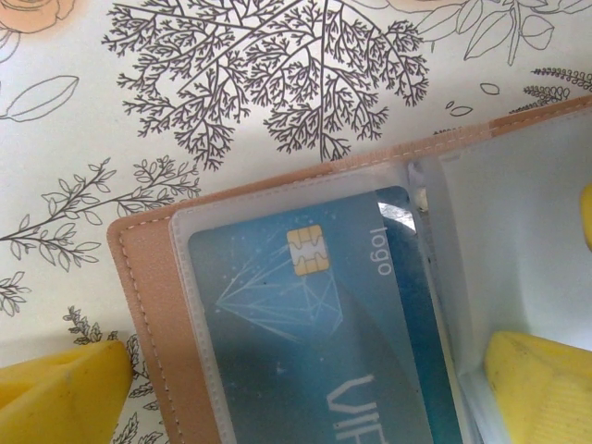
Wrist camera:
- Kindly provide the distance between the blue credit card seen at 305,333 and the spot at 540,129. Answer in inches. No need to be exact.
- 3 in
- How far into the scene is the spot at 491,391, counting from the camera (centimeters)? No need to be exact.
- 9 cm
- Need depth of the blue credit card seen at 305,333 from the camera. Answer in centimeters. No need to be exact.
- 9 cm
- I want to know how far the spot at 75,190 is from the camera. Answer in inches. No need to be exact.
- 4 in
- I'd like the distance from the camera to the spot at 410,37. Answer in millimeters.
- 97 mm
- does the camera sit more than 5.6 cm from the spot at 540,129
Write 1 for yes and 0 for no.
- 1
